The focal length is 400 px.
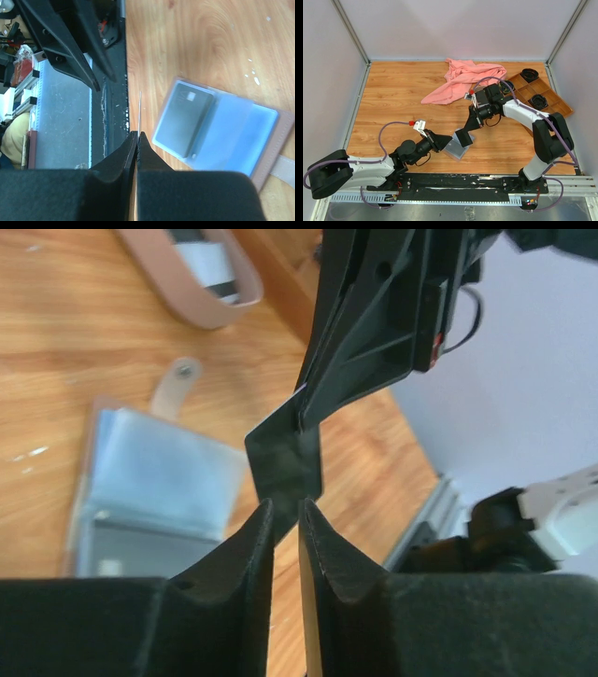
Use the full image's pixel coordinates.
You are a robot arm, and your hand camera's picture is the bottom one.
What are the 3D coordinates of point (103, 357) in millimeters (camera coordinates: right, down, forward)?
(-135, -66, 274)

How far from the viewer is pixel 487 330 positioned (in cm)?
65.7

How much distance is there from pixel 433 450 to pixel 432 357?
554 millimetres

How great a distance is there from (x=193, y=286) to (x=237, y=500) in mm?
177

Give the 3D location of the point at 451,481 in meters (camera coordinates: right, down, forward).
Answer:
(0.283, 0.053, 0.755)

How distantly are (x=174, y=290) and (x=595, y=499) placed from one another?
1.320 feet

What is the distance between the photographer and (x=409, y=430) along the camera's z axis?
0.699 meters

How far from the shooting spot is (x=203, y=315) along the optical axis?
1.141ft

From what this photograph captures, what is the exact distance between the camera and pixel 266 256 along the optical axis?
455 mm

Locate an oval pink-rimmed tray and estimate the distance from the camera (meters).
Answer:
(199, 298), 0.333 meters

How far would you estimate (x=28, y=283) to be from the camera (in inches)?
9.95

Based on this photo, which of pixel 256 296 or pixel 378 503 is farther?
pixel 378 503

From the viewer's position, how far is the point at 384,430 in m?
0.611

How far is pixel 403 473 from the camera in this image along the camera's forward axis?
601mm

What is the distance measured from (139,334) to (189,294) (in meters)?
0.057

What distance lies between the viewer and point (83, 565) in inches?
7.76

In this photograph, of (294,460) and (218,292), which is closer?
(294,460)

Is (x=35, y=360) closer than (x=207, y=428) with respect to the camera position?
Yes
